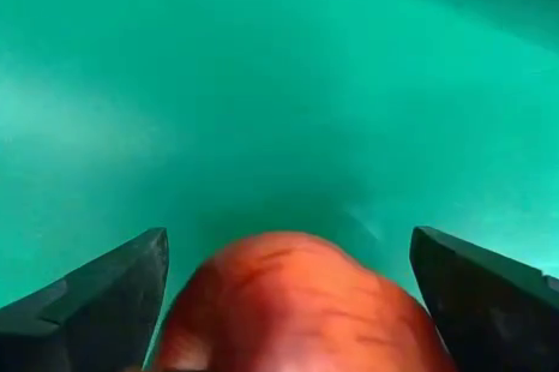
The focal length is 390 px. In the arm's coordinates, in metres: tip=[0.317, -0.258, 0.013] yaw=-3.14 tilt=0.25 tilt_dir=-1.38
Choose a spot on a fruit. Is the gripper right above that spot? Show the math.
Fruit: pixel (301, 313)
Spot straight below the gripper: (298, 243)
Gap right in the picture ≈ -0.001 m
Gap up in the picture ≈ -0.003 m
Picture right, in the arm's axes = (cos(yaw), sin(yaw)) = (cos(-3.14), sin(-3.14)) = (-1.000, -0.002)
Picture up, in the arm's axes = (-sin(yaw), cos(yaw)) = (0.002, -1.000)
Move = gap right * picture right + gap up * picture up = -0.001 * (-1.000, -0.002) + (-0.003) * (0.002, -1.000) = (0.001, 0.003) m
New position = tip + move = (0.317, -0.258) + (0.001, 0.003) = (0.318, -0.255) m
Distance to move = sqrt(0.001^2 + 0.003^2) = 0.003 m
Lined up (within 0.02 m)? 0.003 < 0.02, so yes
